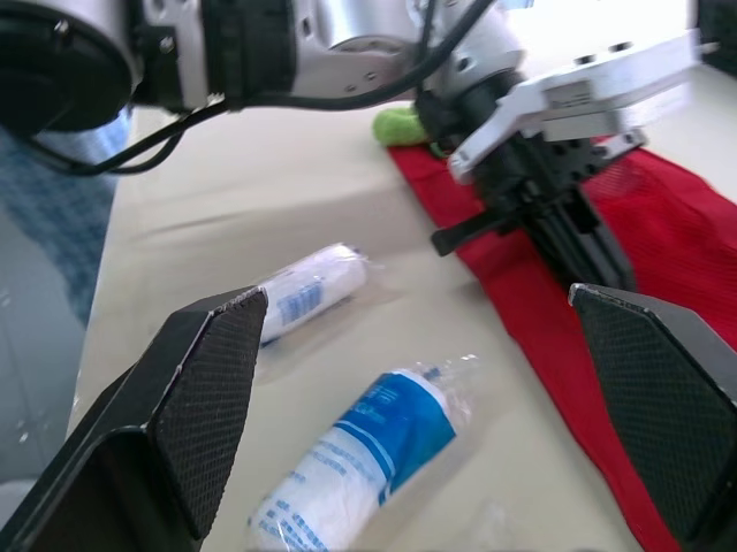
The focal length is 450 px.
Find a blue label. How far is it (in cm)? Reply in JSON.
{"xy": [372, 446], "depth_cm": 16.2}
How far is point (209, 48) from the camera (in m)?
0.201
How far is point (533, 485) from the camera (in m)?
0.173
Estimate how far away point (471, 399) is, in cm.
20.1
